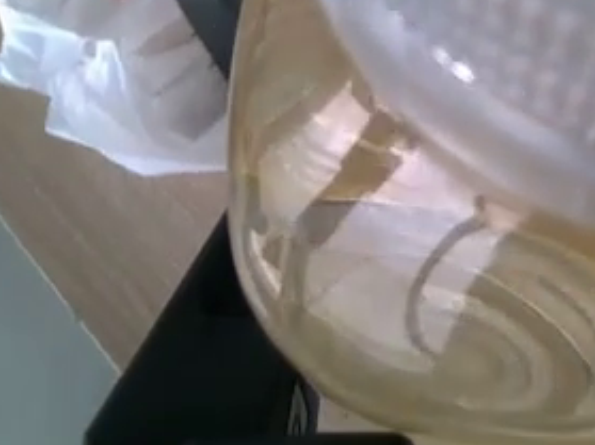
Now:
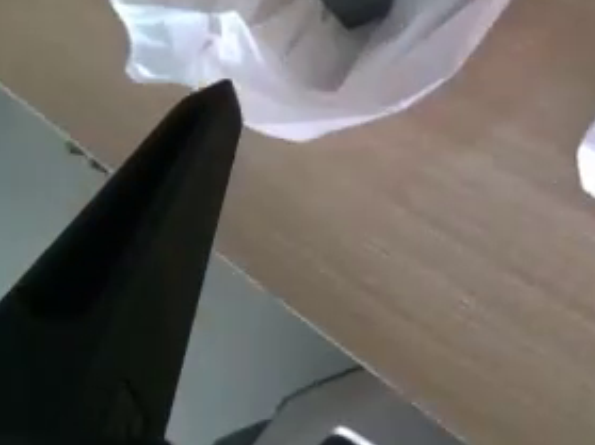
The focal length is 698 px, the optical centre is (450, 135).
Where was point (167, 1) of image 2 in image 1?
[53, 15]
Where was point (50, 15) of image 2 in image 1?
out of view
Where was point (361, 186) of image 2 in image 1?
[195, 229]
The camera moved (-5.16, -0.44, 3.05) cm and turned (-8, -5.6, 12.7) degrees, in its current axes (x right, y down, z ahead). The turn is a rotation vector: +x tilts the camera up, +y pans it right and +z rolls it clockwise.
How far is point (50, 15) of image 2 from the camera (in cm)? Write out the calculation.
Same point in image 1: out of view, so can't triangulate
Depth ≈ 55.8 cm
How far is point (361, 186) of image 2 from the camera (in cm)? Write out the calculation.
Same point in image 1: (195, 229)
Lens distortion: small
Corrected for the turn = (195, 229) rotated by (8, 5.6, -12.7) degrees = (287, 174)
Disparity in x = 287 − 361 = -74 px
Pixels from centre = 287 − 450 = -163 px
Depth = (focal length × move right − pixels from centre × move ahead) / disparity = (698 × (-5.16) − (-163) × 3.05) / (-74) = (-3601.68 − (-497.15)) / (-74) = -3104.53 / (-74) = 42.0 cm
